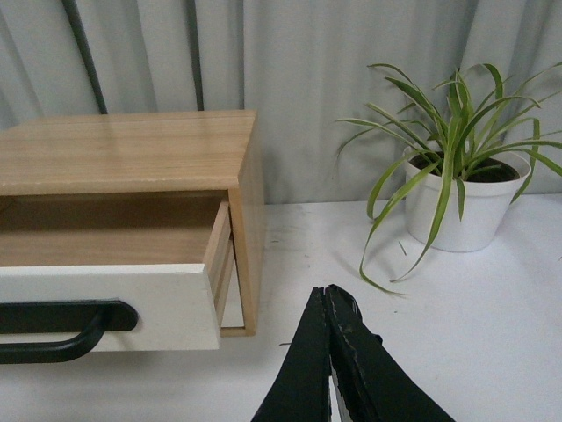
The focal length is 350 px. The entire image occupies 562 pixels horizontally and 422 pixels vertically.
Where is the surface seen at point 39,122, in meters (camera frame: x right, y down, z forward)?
(-0.367, -0.140, 0.524)

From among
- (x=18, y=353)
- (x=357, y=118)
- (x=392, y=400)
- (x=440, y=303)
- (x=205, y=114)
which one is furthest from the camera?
(x=357, y=118)

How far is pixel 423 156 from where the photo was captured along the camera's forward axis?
547 millimetres

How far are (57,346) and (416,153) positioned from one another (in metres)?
0.504

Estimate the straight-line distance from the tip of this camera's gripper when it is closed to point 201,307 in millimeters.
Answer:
155

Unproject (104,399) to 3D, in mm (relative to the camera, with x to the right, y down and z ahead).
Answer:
(-184, 192, 360)

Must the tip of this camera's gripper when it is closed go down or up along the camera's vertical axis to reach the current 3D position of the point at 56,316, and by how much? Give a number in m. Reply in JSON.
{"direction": "down", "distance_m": 0.045}

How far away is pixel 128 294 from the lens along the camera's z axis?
230 millimetres

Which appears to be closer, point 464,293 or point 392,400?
point 392,400

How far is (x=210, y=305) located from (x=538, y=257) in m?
0.548

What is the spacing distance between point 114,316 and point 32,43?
496mm

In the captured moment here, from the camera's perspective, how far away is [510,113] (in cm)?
56.8

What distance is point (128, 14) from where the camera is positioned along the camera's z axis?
50.7 cm

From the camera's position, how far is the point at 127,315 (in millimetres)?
236

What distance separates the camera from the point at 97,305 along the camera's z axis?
230 millimetres

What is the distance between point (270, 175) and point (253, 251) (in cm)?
28.5

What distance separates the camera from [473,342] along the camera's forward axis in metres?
0.412

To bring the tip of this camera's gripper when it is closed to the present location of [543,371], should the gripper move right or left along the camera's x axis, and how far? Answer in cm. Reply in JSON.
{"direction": "right", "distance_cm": 27.7}

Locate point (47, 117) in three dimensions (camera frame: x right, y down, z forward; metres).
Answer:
(-0.374, -0.157, 0.554)

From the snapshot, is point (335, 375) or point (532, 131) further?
point (532, 131)

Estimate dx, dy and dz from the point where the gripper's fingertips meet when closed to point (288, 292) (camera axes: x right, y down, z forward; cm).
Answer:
(0.2, 8.6, 39.4)

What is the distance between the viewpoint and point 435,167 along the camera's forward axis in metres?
0.526

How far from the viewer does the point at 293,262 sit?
552 mm

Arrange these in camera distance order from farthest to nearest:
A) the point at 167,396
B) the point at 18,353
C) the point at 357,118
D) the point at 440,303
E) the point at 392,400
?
the point at 357,118 > the point at 440,303 > the point at 167,396 > the point at 18,353 > the point at 392,400

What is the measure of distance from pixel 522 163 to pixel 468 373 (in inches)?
13.59

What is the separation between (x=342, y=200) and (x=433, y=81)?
26.7 cm

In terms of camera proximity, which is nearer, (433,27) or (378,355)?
(378,355)
